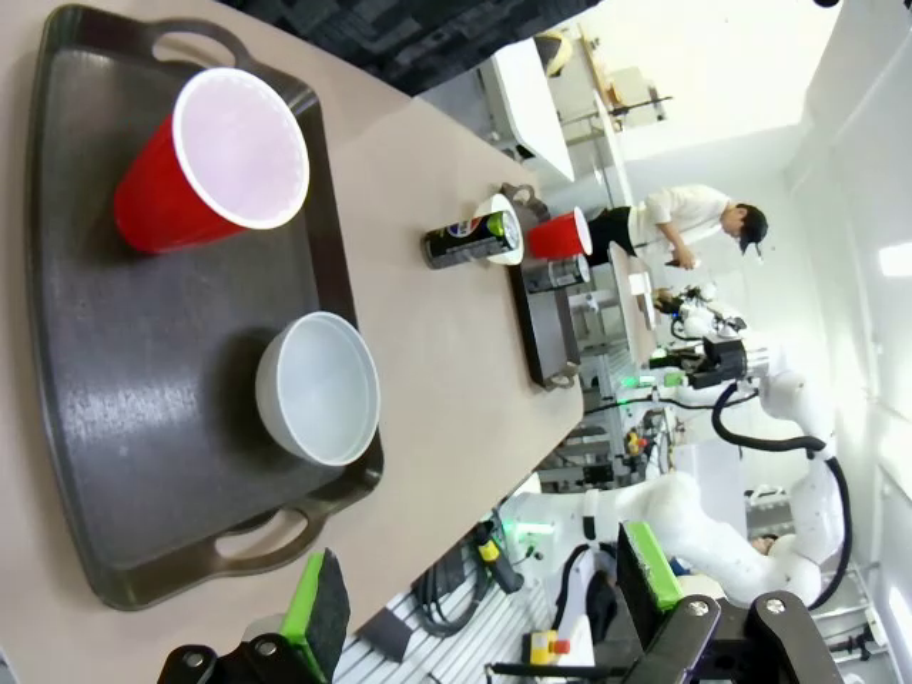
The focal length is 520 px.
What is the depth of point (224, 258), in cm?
37.8
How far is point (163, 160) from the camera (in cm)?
22.8
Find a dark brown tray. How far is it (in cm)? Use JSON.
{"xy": [150, 342], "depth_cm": 31.0}
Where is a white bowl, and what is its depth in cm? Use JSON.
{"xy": [318, 385], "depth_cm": 41.9}
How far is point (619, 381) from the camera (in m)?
2.95
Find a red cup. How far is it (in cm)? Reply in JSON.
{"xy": [562, 238], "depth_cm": 96.7}
